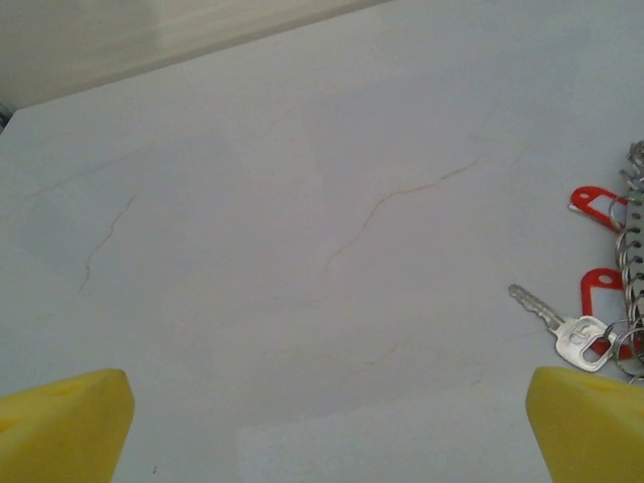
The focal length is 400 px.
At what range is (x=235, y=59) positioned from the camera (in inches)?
17.41

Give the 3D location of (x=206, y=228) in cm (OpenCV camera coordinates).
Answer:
(-8.5, -0.9, 29.1)

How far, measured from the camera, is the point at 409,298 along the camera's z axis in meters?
0.22

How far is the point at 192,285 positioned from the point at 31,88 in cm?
43.8

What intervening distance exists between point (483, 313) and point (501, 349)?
2.1cm

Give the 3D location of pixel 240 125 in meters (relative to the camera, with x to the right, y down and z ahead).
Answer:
(-0.075, -0.106, 0.362)

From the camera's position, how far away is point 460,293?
0.710 ft

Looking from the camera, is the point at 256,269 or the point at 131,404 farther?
the point at 256,269

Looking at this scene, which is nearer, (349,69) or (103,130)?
(349,69)

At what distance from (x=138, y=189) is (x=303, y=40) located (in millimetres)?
244

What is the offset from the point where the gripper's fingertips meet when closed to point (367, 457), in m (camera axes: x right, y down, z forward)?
(0.019, 0.064, 0.085)

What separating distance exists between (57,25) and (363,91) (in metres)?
0.38

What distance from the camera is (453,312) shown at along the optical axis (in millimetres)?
211

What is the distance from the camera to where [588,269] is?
209 millimetres

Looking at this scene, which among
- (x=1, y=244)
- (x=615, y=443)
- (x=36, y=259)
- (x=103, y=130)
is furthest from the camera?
(x=103, y=130)

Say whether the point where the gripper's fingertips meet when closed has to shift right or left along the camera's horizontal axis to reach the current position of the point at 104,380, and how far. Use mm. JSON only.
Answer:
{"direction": "left", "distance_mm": 49}

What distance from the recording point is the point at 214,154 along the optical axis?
1.127 ft

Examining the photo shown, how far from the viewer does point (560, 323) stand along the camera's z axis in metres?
0.19

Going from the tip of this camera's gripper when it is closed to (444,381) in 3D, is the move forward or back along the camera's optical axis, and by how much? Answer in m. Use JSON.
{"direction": "forward", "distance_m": 0.098}

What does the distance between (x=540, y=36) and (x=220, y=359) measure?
1.210ft

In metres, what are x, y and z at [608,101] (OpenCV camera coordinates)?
(0.203, -0.099, 0.278)

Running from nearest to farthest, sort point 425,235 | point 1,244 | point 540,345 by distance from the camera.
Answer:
point 540,345 < point 425,235 < point 1,244

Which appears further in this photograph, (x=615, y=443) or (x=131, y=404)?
(x=131, y=404)

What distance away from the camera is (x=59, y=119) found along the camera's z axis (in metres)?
0.45

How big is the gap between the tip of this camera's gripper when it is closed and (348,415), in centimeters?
11.1

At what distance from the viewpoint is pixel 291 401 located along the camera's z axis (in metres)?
0.20

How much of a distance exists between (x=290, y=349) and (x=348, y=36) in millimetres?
343
